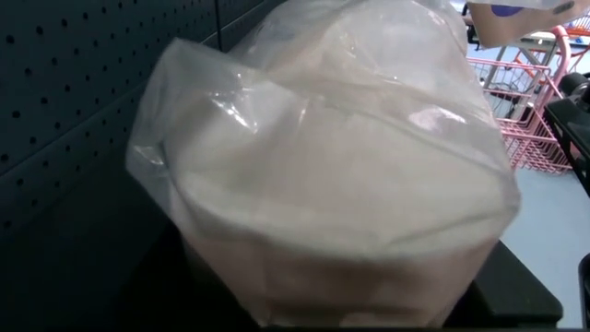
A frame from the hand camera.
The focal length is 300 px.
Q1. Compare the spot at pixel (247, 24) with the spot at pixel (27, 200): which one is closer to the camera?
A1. spot at pixel (27, 200)

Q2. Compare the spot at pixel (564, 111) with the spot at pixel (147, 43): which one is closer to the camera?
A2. spot at pixel (147, 43)

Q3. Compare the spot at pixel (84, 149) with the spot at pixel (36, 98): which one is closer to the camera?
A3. spot at pixel (36, 98)

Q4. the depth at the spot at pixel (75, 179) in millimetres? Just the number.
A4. 299

